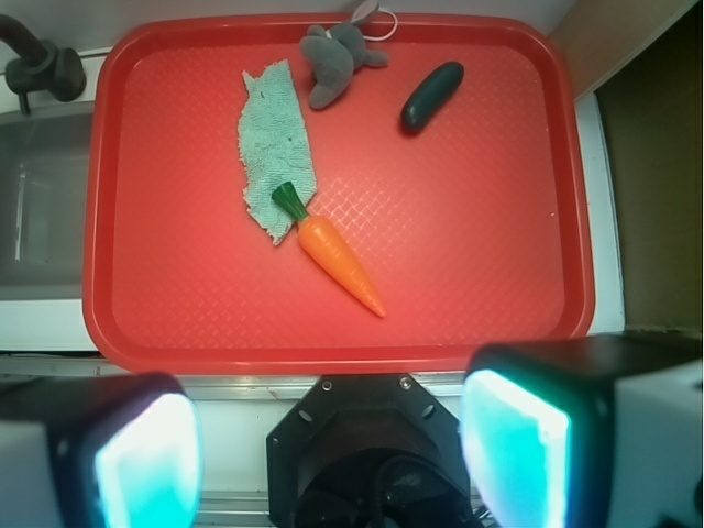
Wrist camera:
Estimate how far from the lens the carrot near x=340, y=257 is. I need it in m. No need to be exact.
Roughly 0.27m from the viewpoint.
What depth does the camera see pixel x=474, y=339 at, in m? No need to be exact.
It's about 0.29m away.
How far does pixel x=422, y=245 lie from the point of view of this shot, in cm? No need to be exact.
Depth: 30cm.
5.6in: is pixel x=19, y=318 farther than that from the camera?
Yes.
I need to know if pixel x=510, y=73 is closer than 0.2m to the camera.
No.
